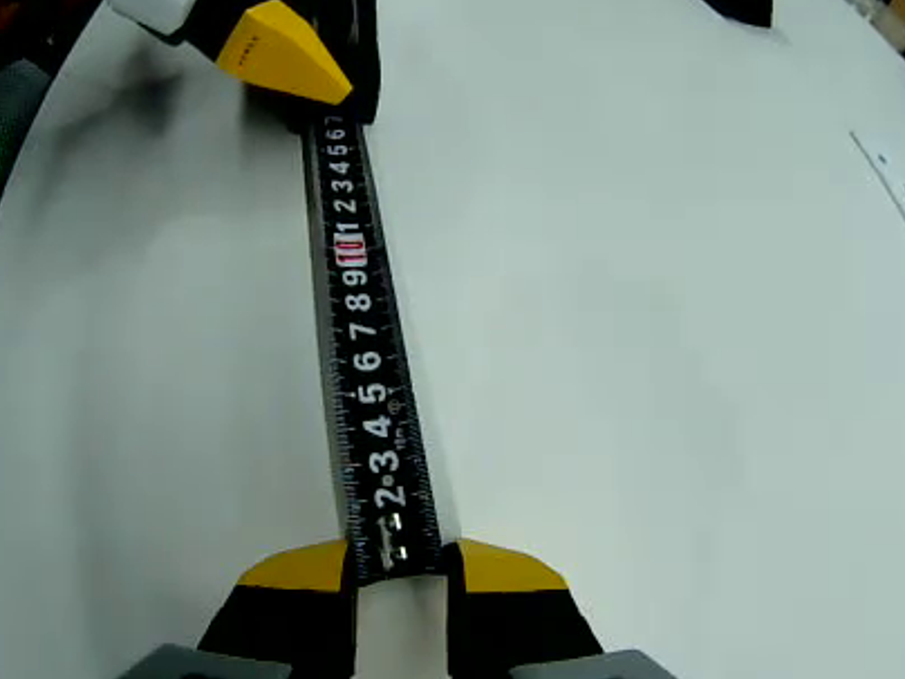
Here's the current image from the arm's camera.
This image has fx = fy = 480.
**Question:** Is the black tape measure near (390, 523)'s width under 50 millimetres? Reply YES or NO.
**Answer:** YES

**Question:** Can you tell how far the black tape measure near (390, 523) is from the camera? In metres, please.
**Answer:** Around 0.108 metres.

